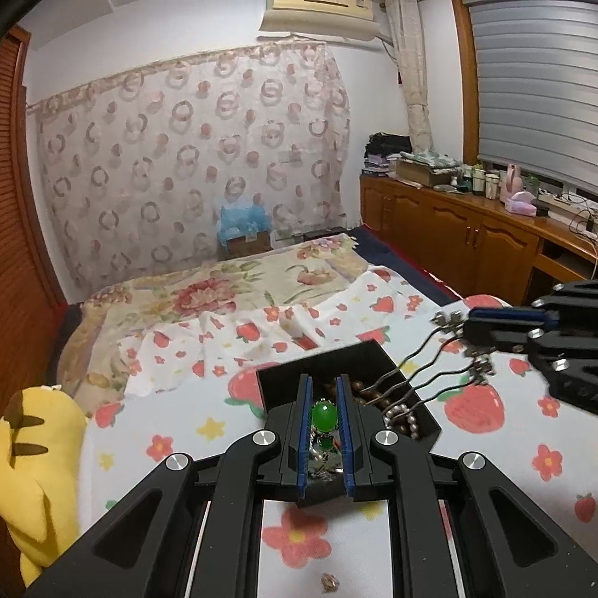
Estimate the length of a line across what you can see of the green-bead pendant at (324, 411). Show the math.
Actual span ~ 1.4 cm
Edge pixels: (324, 399), (324, 432)
Span in pixels = 432 - 399 = 33 px
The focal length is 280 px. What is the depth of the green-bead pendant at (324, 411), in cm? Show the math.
Depth = focal length * actual span / span in pixels = 280 * 1.4 / 33 = 11.9 cm
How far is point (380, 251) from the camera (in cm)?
129.9
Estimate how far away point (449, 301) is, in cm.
94.7
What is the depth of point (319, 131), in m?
1.77
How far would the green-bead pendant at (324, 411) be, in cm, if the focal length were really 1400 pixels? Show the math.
Depth = focal length * actual span / span in pixels = 1400 * 1.4 / 33 = 59.4 cm
